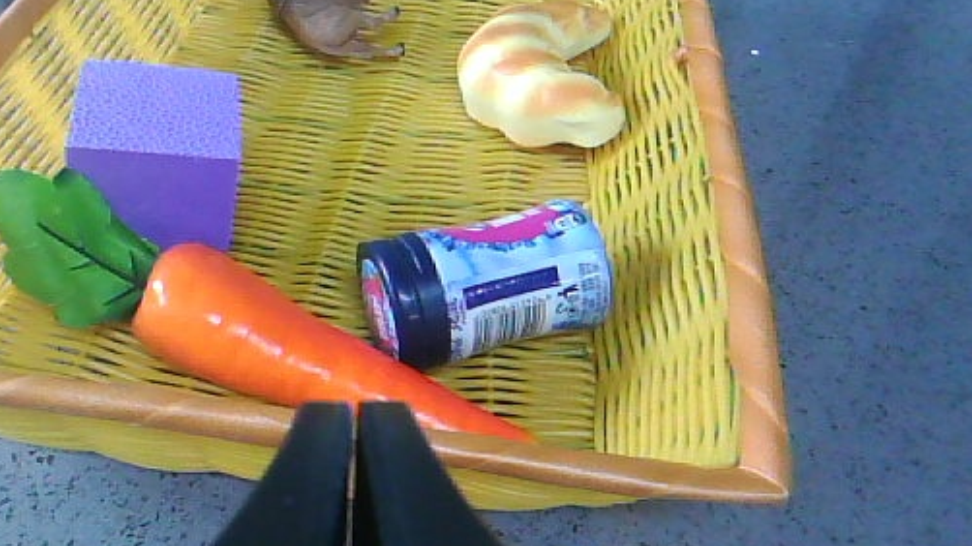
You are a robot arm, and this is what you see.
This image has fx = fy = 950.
Q1. The gripper is over the purple cube seen at (153, 136) and must go to the small can seen at (459, 291). Which way across the image should it move, left or right?
A1. right

Q2. An arrow drawn on the photo from the small can seen at (459, 291) to the carrot seen at (210, 314) points which way horizontally, right or left?
A2. left

